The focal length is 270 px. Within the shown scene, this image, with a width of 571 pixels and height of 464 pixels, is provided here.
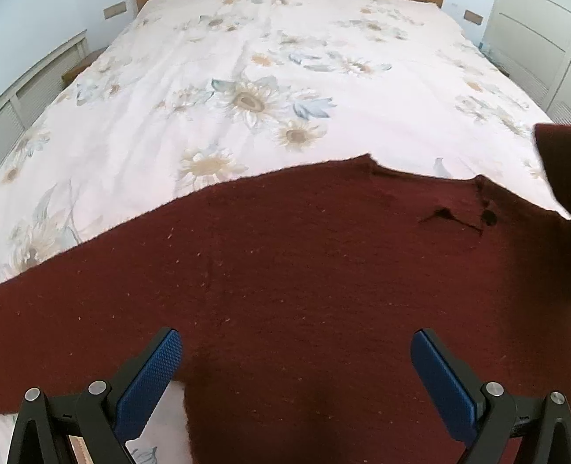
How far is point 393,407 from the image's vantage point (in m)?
0.158

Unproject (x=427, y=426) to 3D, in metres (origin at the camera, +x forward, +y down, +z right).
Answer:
(0.146, 0.148, 0.109)

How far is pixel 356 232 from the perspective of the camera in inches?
9.35

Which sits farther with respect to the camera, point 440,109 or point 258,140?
point 440,109

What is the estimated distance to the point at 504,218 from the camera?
25.6cm

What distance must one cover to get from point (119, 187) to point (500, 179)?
519 mm

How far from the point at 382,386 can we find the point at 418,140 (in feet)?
1.048

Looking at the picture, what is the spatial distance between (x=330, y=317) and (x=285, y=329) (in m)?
0.036

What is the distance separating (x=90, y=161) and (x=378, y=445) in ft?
1.525

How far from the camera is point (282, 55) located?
1.654 feet

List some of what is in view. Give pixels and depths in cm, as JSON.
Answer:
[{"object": "pale flowered cover", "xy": [188, 139], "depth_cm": 32.2}, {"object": "floral bedspread", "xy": [248, 85], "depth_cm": 40.9}]

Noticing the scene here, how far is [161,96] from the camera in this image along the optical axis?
0.402 meters

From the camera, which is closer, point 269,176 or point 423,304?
point 423,304

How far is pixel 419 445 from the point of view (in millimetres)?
138

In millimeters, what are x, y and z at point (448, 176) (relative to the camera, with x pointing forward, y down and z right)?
(294, -74, 205)

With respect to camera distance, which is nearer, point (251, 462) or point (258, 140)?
point (251, 462)

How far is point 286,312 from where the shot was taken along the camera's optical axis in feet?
0.648

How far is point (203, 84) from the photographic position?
1.375ft
